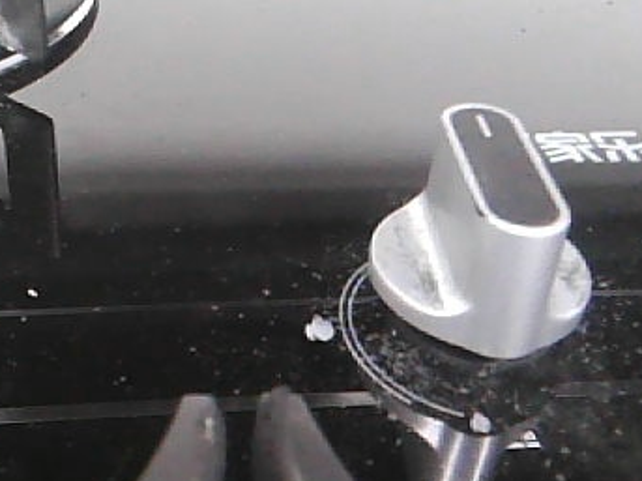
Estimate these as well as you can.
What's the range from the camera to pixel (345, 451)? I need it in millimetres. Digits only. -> 169
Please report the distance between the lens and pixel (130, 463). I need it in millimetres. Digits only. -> 164
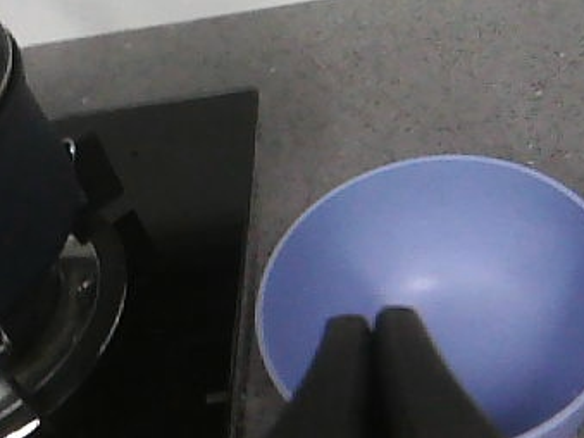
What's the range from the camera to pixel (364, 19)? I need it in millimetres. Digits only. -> 596
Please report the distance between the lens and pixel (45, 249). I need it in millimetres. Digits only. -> 398
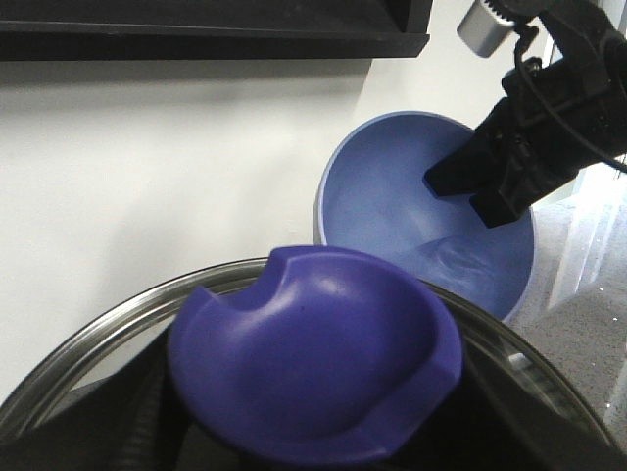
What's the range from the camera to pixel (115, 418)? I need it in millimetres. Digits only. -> 84
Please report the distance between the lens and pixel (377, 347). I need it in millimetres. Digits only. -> 104
